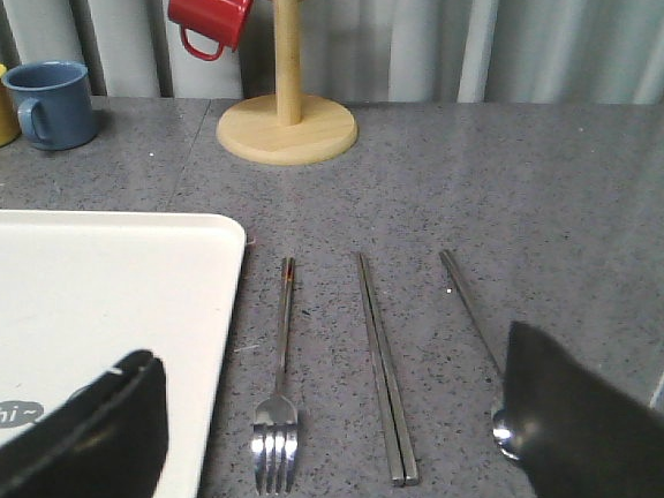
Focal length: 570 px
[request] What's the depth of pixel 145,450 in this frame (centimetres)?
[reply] Looks like 10.4 cm.
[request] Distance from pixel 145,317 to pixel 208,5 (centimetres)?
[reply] About 29.3 cm, straight-line.
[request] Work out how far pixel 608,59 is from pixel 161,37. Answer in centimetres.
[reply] My estimate is 53.0 cm.
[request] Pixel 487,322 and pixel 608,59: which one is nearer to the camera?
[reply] Pixel 487,322 is closer to the camera.
